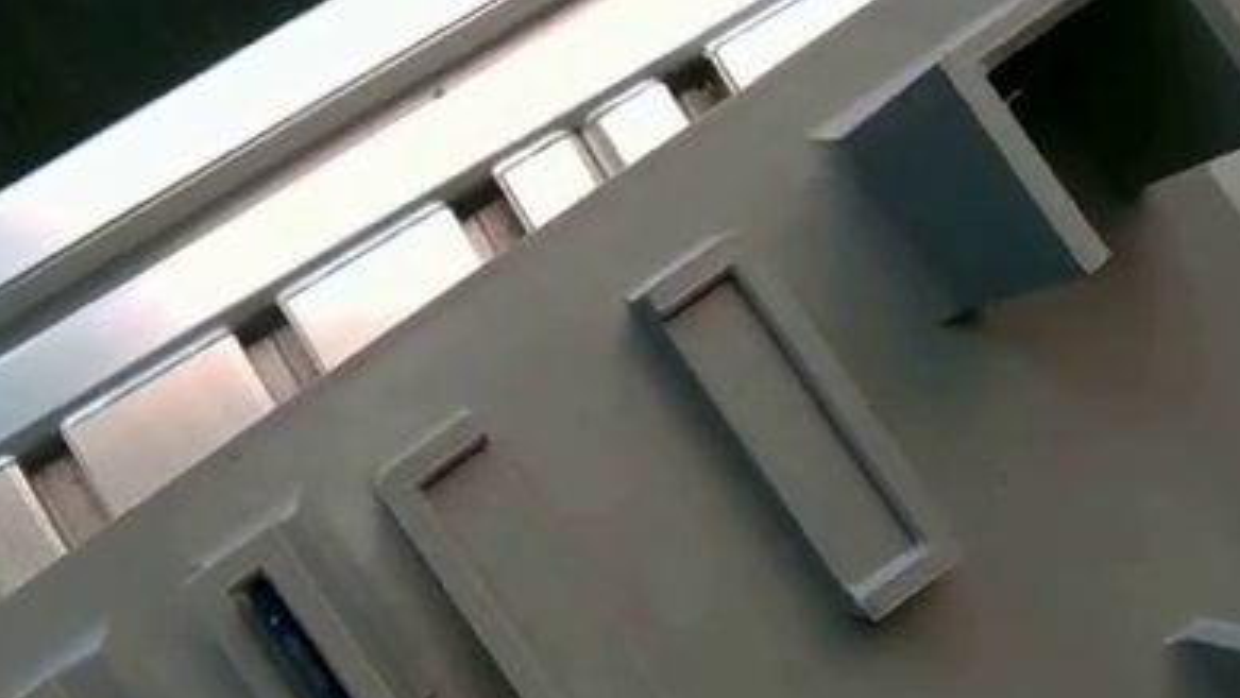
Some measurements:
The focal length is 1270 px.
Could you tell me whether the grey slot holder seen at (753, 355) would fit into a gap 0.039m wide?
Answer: Yes
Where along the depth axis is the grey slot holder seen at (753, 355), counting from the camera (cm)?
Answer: Maybe 18cm.
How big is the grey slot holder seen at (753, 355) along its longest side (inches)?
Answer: Looks like 2in.
